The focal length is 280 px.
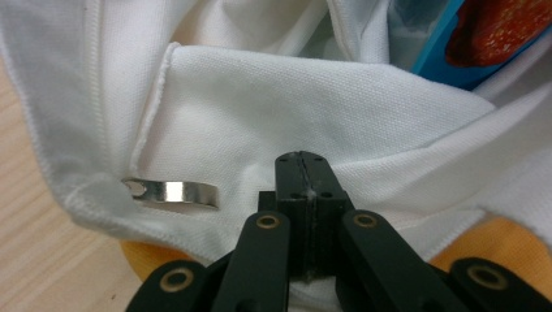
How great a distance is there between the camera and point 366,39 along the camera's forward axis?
0.430 ft

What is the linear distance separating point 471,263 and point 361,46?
0.337 ft

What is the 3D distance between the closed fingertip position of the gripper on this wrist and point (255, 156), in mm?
28

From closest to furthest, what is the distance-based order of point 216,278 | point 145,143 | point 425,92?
point 216,278 → point 425,92 → point 145,143

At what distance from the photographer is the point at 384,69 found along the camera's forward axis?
0.330 ft

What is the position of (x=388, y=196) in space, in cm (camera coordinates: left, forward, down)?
(-4.2, 10.6, 1.5)

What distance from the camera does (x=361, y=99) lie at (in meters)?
0.103

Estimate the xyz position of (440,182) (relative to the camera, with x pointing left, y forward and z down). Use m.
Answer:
(-0.061, 0.104, 0.010)

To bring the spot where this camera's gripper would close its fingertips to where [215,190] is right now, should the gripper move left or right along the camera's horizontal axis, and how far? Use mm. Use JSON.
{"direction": "left", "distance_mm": 36}

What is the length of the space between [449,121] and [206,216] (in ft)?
0.341

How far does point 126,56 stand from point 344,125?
0.354 ft

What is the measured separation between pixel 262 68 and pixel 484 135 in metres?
0.087

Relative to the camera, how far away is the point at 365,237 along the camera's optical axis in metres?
0.066

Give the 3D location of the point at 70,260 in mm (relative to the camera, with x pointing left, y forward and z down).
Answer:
(92, 125, 47)

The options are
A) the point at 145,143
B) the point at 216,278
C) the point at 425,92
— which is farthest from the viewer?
the point at 145,143

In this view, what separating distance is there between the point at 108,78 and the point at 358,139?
0.385 feet

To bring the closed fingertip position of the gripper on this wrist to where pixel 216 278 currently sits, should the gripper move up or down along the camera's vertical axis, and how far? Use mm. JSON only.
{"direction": "down", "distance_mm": 20}

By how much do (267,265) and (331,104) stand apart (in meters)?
0.069

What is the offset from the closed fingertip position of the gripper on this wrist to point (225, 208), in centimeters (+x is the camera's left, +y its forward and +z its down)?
(3.2, 1.0, 1.6)

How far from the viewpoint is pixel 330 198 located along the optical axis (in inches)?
3.10

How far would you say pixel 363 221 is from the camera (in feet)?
0.242

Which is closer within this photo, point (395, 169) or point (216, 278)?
point (216, 278)

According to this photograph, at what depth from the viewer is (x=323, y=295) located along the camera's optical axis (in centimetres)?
8.1

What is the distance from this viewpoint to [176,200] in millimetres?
110

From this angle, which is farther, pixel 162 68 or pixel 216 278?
pixel 162 68

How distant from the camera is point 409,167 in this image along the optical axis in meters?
0.104

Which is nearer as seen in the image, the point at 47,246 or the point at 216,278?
the point at 216,278
